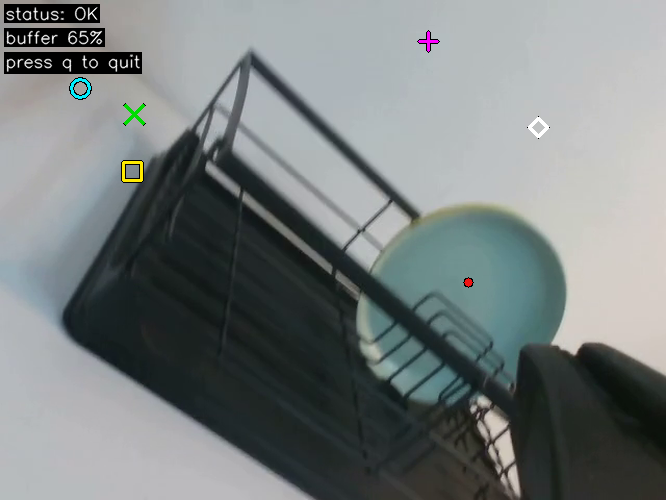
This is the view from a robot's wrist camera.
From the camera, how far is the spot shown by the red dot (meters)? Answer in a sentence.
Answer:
It's about 0.576 m away.
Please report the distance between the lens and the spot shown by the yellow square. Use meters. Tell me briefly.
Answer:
0.575 m.
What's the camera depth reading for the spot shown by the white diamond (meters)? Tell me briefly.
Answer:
0.728 m from the camera.
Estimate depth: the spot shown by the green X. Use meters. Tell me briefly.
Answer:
Somewhere near 0.670 m.
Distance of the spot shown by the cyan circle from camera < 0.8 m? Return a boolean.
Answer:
True
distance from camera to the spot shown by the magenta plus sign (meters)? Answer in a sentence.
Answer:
It's roughly 0.687 m from the lens.
